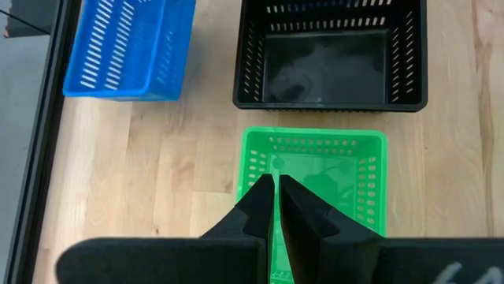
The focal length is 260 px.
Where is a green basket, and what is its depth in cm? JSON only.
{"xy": [333, 158], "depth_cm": 24.8}
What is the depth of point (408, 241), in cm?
3.6
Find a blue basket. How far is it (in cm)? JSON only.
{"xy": [127, 66], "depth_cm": 29.6}
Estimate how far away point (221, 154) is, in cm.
27.9
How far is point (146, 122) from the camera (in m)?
0.308
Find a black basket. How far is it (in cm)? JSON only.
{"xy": [331, 56], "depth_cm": 26.4}
